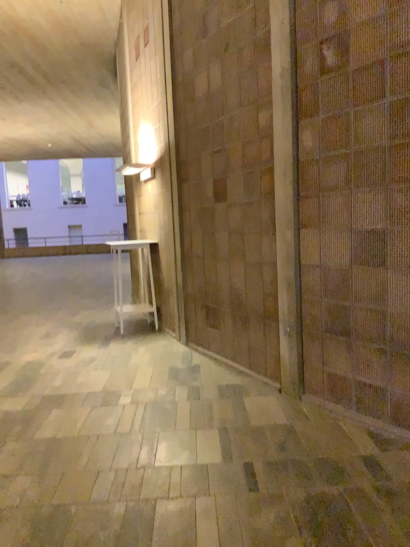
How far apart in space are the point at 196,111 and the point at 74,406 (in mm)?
2944

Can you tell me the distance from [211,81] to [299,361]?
2637 mm

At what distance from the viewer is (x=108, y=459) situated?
2.79m

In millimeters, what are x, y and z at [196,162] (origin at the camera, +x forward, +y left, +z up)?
(4570, 77, 1055)

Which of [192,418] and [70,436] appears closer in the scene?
[70,436]

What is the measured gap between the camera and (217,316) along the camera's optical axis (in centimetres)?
448

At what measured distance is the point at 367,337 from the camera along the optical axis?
2967 millimetres

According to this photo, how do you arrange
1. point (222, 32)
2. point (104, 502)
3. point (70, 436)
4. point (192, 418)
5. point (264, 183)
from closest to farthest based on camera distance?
1. point (104, 502)
2. point (70, 436)
3. point (192, 418)
4. point (264, 183)
5. point (222, 32)

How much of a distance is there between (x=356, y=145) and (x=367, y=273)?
818mm

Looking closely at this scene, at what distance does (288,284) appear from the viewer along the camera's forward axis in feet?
11.4

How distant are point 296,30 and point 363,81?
2.35 ft

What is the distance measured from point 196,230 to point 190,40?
1.90 metres

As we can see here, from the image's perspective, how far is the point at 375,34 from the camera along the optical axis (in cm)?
271

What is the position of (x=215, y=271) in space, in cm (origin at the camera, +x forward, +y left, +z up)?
(442, -11, -4)

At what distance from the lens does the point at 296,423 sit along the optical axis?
126 inches

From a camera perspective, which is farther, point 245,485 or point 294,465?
point 294,465

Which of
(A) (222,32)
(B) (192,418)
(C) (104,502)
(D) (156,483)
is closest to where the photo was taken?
(C) (104,502)

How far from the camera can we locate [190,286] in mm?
4953

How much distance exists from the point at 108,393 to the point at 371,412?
2.12 m

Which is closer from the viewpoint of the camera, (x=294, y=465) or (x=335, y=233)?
(x=294, y=465)

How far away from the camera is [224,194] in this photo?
4.17 meters

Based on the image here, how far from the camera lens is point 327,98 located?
304cm

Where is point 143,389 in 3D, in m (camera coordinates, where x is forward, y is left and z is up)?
(3.97, 0.53, -1.06)
